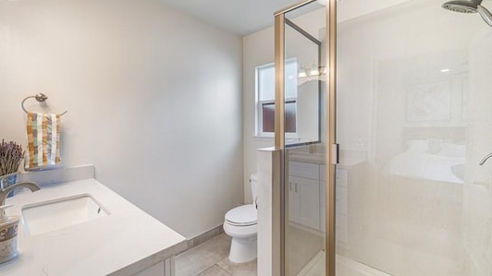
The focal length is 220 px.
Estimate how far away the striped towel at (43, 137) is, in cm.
146.5
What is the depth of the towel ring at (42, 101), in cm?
151.2
